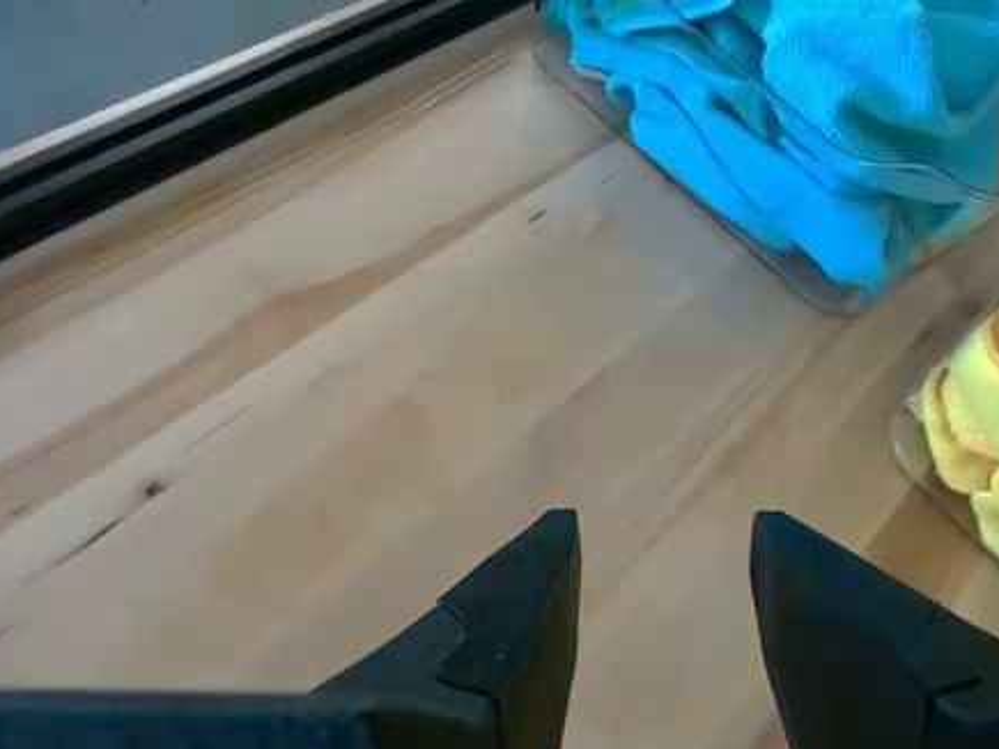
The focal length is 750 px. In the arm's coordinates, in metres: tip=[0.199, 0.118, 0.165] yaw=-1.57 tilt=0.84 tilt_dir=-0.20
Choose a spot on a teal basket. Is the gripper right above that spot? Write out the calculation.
Teal basket: pixel (832, 139)
Where the gripper would land: (530, 695)
Gap right in the image ~ 0.099 m
Gap up in the image ~ 0.201 m
Image right, in the arm's axes = (cos(yaw), sin(yaw)) = (cos(-1.57), sin(-1.57)) = (0.001, -1.000)
Image up, in the arm's axes = (-sin(yaw), cos(yaw)) = (1.000, 0.001)
Move = gap right * image right + gap up * image up = 0.099 * (0.001, -1.000) + 0.201 * (1.000, 0.001) = (0.201, -0.099) m
New position = tip + move = (0.199, 0.118) + (0.201, -0.099) = (0.400, 0.019) m
Length of the move = sqrt(0.201**2 + (-0.099)**2) = 0.224 m
Lined up (within 0.02 m)? 0.224 >= 0.02, so no
